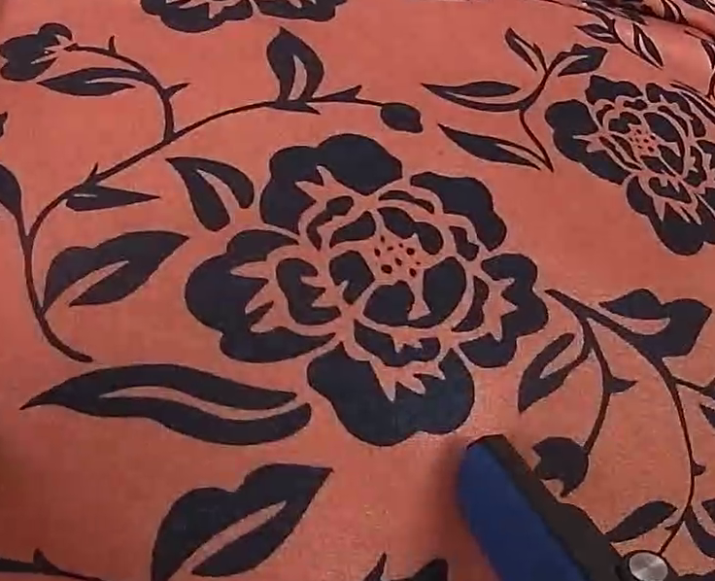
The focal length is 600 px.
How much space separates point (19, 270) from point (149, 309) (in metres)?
0.03

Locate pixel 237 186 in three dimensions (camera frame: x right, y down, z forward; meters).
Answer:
(-0.026, -0.023, 0.130)

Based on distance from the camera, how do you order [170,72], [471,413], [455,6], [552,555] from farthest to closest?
[455,6] → [170,72] → [471,413] → [552,555]

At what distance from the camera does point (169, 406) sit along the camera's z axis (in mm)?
102

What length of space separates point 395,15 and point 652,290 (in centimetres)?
11.1

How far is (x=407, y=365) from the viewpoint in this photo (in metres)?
0.12

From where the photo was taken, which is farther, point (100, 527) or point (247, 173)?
point (247, 173)

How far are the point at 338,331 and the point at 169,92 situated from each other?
7.5cm

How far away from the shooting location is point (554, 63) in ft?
0.57

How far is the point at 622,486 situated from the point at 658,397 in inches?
0.88

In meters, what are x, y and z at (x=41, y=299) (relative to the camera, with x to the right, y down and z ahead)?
(-0.062, 0.002, 0.106)

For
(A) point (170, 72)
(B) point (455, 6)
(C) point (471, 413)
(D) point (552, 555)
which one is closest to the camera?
(D) point (552, 555)

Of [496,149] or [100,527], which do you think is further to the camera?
[496,149]

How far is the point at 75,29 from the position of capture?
14.8 cm

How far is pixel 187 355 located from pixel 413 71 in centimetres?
10.1

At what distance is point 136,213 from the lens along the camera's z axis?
122mm

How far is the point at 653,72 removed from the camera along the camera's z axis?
192 mm

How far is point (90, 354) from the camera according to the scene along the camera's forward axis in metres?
0.10

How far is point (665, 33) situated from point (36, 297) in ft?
0.86

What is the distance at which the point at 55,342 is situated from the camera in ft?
0.34

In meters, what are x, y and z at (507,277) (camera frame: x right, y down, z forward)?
(0.034, -0.003, 0.130)

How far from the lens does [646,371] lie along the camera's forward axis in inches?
4.94

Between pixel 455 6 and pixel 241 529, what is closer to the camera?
pixel 241 529
